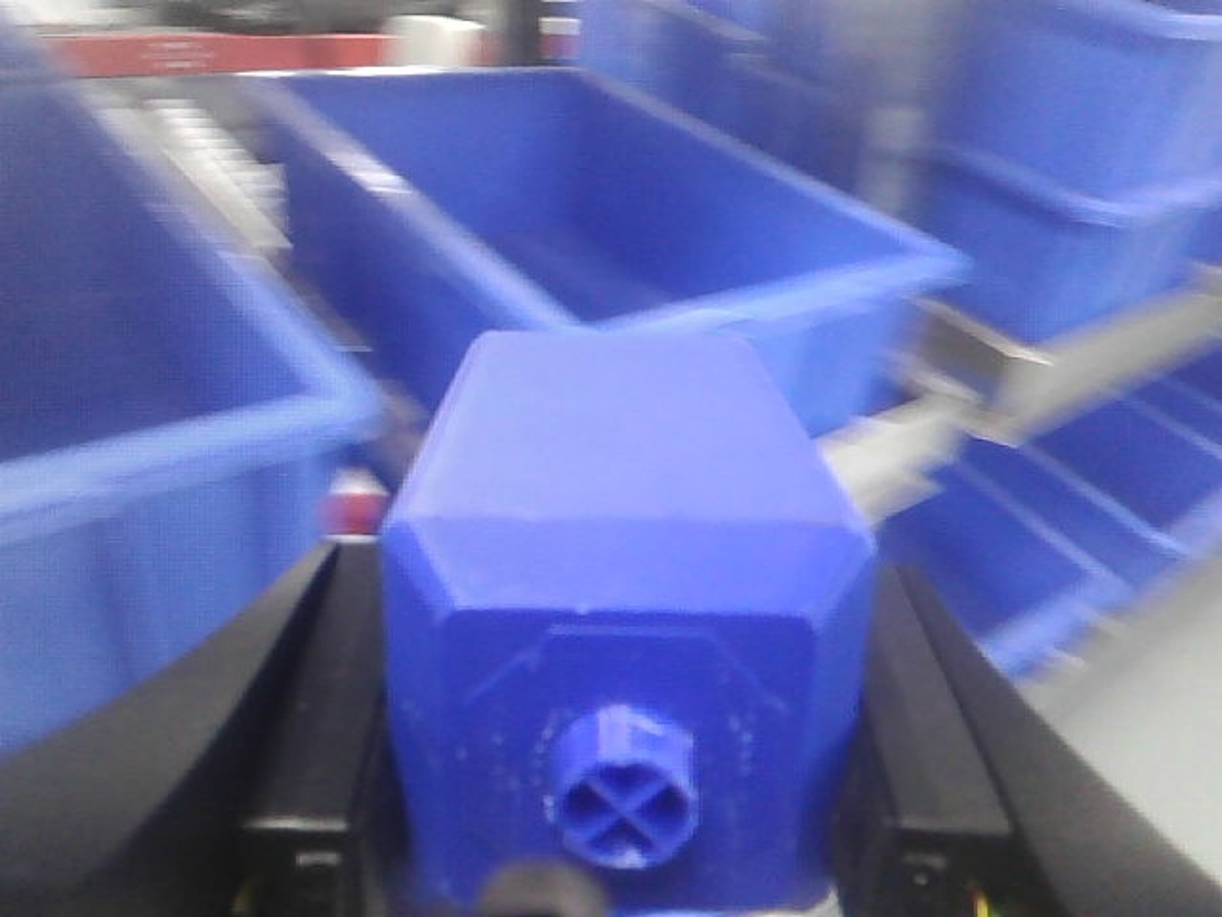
Depth-wise, of the large blue bin located at [527, 199] and the round cross-marked knob located at [625, 807], the nearer is the round cross-marked knob.
The z-distance from the camera to the squatter blue block located at [631, 558] is 0.08 m.
